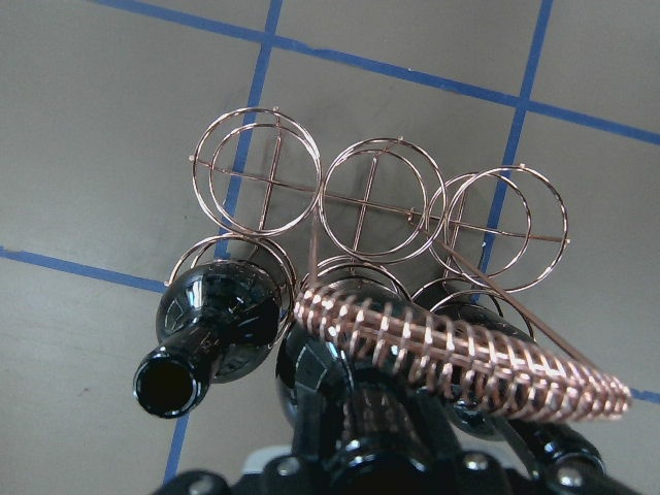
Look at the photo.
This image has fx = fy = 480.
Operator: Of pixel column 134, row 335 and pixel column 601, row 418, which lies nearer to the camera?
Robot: pixel column 601, row 418
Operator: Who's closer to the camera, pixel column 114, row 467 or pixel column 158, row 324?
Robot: pixel column 158, row 324
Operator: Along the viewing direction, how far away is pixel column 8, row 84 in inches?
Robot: approx. 16.4 in
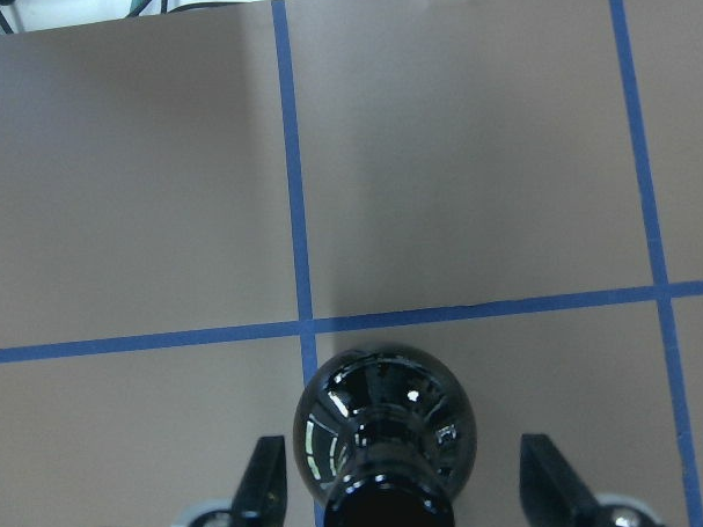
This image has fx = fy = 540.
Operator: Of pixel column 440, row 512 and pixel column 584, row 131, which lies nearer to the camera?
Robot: pixel column 440, row 512
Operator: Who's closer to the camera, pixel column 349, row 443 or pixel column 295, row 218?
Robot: pixel column 349, row 443
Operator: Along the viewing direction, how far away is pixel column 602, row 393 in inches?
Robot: approx. 13.9 in
